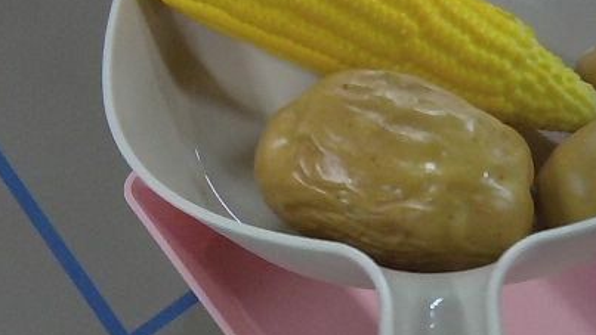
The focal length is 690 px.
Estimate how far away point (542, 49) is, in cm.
19.7
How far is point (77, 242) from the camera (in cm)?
45.4
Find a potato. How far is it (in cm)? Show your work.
Location: (377, 161)
Endpoints: (269, 120), (532, 223)
Apparent size = √((532 − 269)² + (223 − 120)²) = 282 px
Physical size ≈ 7.9 cm
Depth = focal length × physical size ÷ apparent size = 690 × 7.9 ÷ 282 = 19.3 cm
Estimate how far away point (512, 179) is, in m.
0.181
